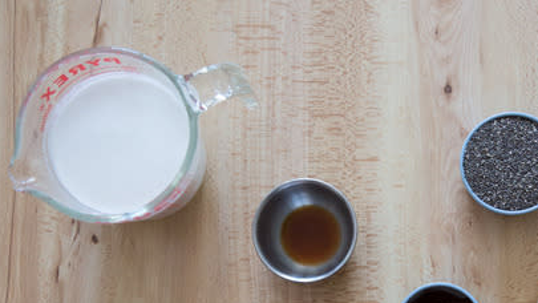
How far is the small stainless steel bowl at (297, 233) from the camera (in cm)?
80.5
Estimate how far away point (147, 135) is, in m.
0.760
